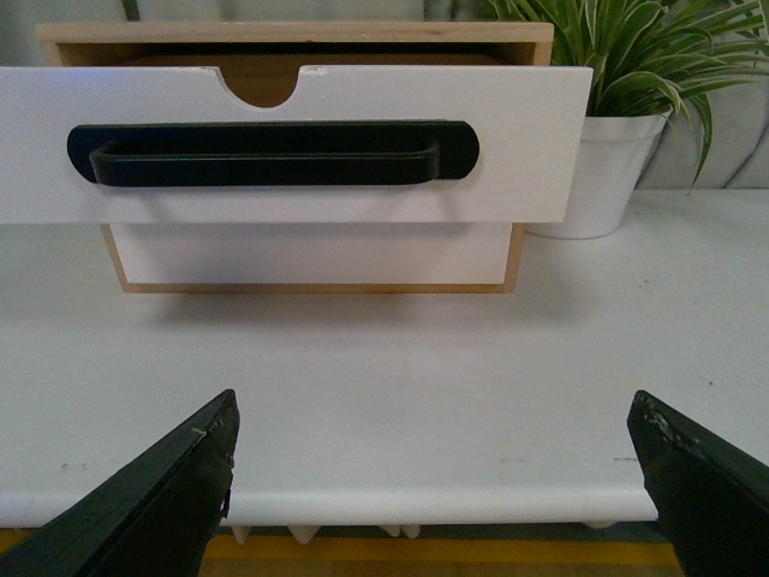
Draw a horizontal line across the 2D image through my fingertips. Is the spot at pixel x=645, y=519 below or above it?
below

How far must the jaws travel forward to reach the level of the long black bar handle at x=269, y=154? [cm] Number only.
15.5

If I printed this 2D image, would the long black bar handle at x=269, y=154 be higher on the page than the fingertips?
yes

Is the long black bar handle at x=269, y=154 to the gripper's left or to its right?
left

